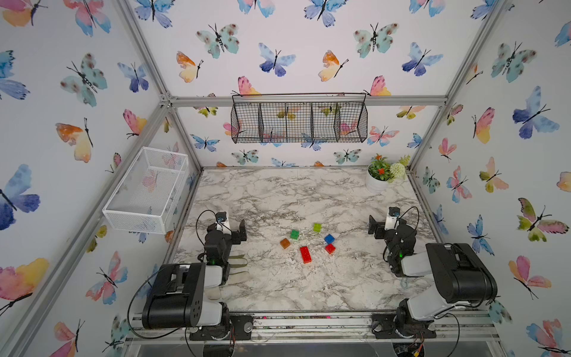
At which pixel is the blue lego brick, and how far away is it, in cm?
(328, 238), 95.2 cm
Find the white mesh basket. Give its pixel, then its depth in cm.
(150, 190), 88.0 cm
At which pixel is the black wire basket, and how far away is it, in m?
(325, 116), 1.004 m
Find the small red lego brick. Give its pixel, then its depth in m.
(330, 248), 0.922 m
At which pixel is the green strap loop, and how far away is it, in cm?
(236, 256), 91.0 cm
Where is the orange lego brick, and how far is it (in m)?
(284, 243), 0.937 m
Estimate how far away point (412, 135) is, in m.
1.120
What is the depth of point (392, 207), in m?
0.809
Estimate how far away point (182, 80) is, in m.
0.904
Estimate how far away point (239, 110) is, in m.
0.969
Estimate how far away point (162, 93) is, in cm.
91.0
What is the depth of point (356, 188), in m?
1.149
